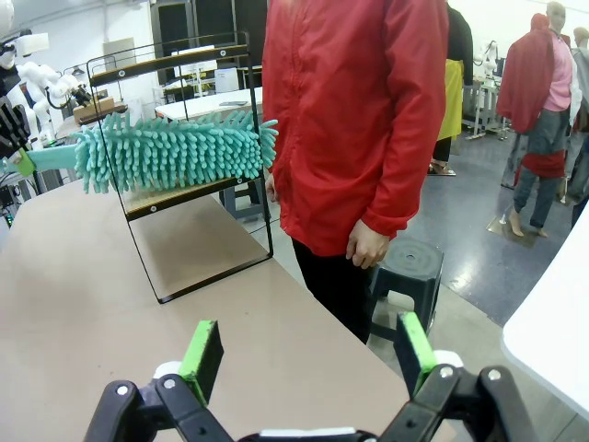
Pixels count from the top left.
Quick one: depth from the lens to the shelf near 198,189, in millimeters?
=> 441 mm
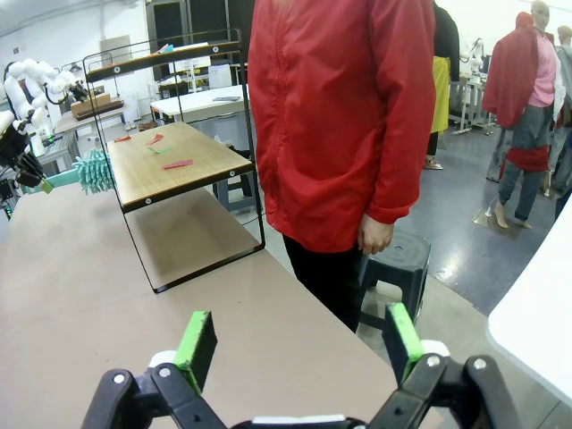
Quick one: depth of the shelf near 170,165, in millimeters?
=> 501 mm
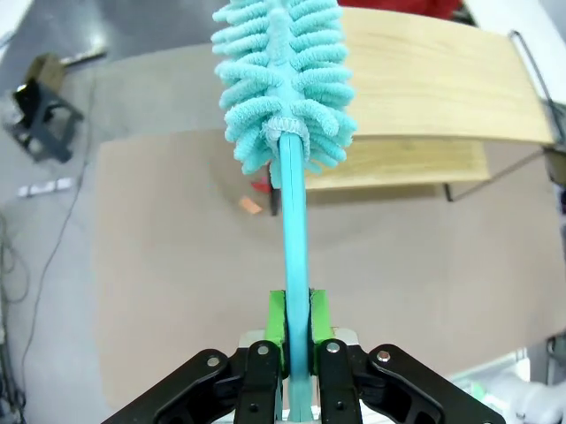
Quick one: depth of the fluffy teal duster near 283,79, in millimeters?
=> 135 mm
